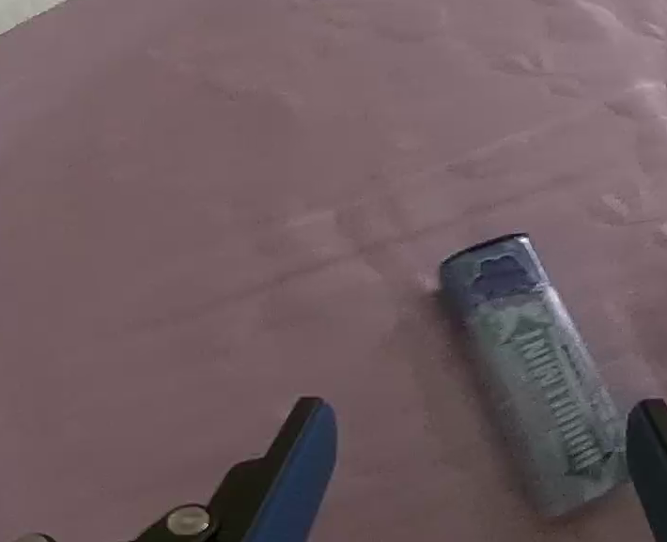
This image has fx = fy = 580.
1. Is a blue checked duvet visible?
no
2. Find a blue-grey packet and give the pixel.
535,368
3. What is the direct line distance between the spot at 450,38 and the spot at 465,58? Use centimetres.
around 1.2 cm
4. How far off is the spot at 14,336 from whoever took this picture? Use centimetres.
around 18.5 cm
